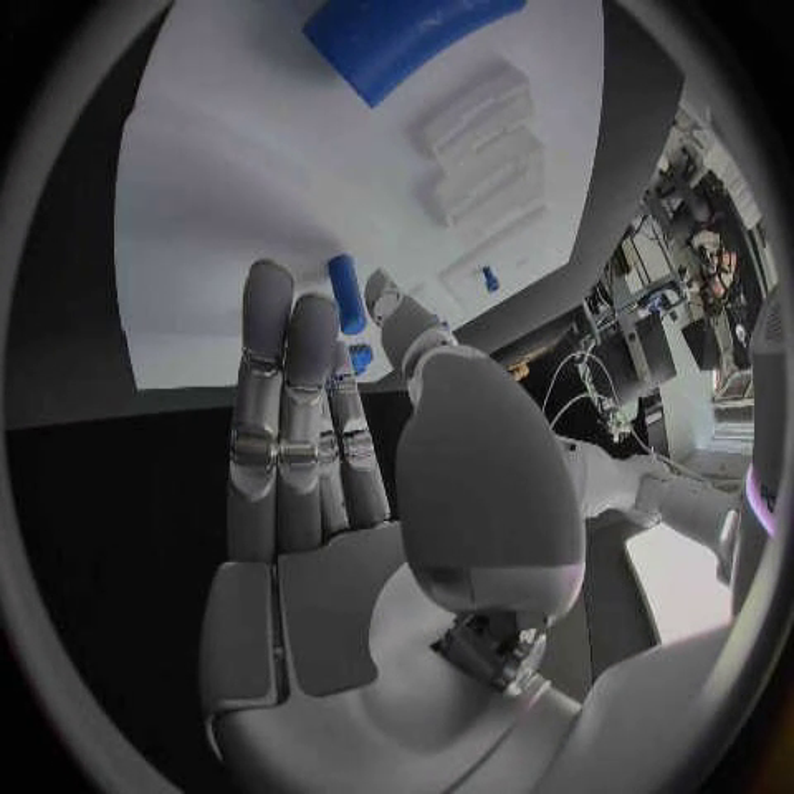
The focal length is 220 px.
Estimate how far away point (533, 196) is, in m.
0.122
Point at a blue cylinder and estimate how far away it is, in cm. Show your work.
Position in the image: (343, 277)
Edges: (338, 257), (356, 333)
Size in pixels = sqrt((356 - 338)^2 + (333 - 257)^2) = 78 px
Actual size ≈ 4.0 cm
Distance from the camera = focal length * actual size / size in pixels = 220 * 4.0 / 78 = 11.3 cm
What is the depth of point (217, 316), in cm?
12.6
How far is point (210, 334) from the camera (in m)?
0.136
